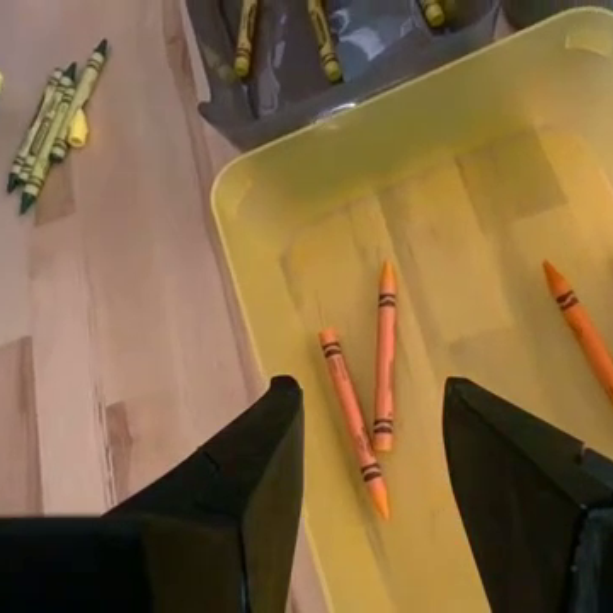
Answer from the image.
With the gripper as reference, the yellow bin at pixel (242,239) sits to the left.
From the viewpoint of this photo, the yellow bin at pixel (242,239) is 10 inches away.
